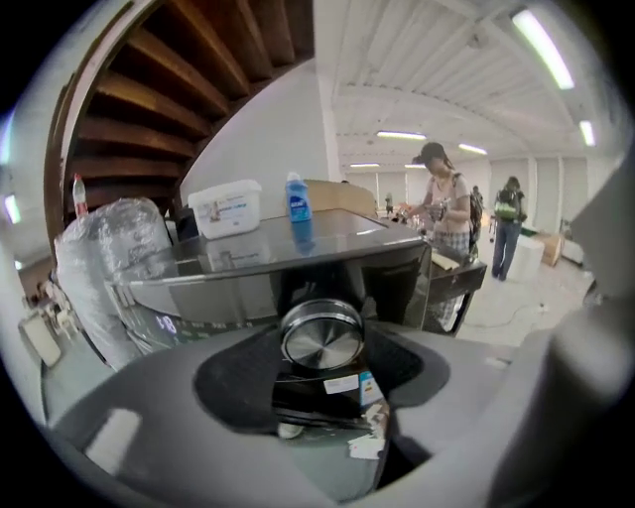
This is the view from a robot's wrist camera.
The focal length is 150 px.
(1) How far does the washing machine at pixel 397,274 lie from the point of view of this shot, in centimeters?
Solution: The depth is 11.0 centimeters.
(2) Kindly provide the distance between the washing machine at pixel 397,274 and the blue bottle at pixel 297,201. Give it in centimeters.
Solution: Around 27.6 centimeters.
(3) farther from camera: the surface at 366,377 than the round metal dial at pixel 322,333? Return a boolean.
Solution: true
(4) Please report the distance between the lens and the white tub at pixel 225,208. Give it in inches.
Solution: It's 11.0 inches away.
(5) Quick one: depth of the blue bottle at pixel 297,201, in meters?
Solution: About 0.325 meters.
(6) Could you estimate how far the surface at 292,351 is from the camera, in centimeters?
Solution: It's 9.7 centimeters away.
